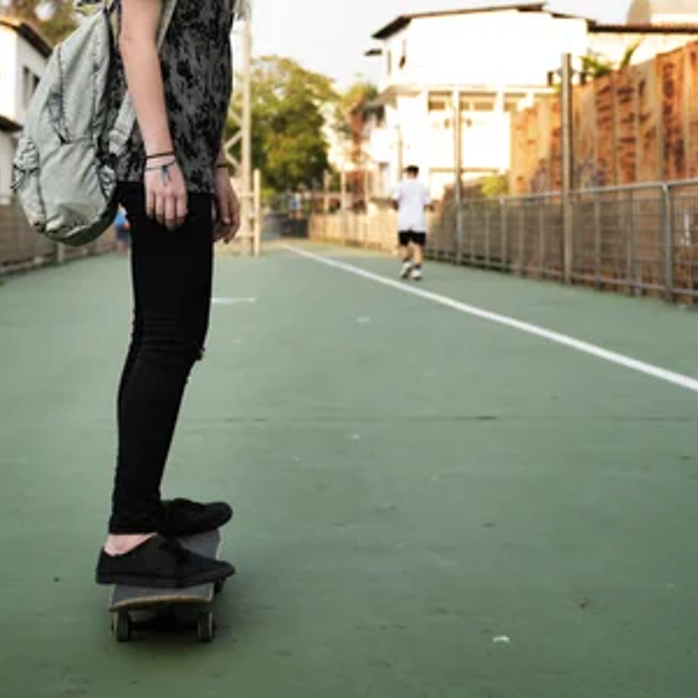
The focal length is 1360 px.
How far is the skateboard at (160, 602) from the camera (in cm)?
291.2
